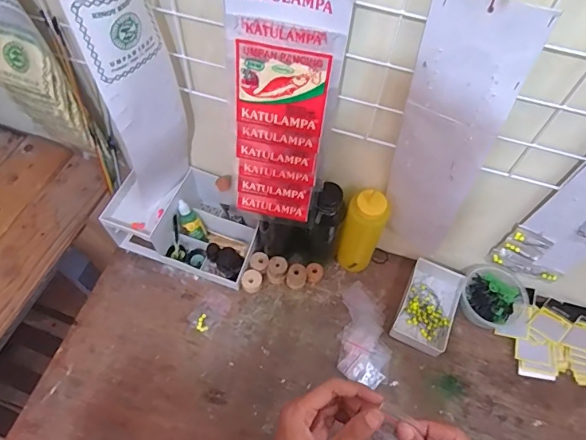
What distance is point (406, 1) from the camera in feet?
1.271

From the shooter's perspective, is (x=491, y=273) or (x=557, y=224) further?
(x=491, y=273)

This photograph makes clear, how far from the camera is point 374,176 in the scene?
607 mm

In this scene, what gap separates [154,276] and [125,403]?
7.81 inches

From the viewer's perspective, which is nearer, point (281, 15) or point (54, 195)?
point (281, 15)

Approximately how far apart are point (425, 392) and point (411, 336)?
8.3cm

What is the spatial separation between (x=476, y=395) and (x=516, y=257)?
22.1cm

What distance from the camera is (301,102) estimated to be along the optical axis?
1.554ft

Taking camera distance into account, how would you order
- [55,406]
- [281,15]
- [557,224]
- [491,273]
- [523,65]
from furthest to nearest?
[491,273] > [55,406] > [557,224] > [281,15] > [523,65]

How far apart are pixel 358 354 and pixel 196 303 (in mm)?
270

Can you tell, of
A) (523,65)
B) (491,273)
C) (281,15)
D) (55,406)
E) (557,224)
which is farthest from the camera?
(491,273)

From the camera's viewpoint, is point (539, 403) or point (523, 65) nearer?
point (523, 65)

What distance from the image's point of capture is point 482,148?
462 millimetres

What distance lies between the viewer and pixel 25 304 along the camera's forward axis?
65.9 centimetres

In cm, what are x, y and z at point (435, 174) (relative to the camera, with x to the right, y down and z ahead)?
(17.4, -5.6, 53.7)

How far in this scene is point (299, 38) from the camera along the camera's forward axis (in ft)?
1.402

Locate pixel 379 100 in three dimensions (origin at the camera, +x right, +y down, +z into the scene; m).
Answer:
(0.096, -0.134, 0.486)

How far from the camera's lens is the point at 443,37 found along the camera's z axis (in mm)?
387

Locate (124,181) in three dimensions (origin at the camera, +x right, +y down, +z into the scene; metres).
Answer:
(-0.271, -0.062, 0.717)

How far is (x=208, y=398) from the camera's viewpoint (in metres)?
0.659

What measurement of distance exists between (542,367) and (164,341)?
577mm

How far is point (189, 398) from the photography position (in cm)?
65.7
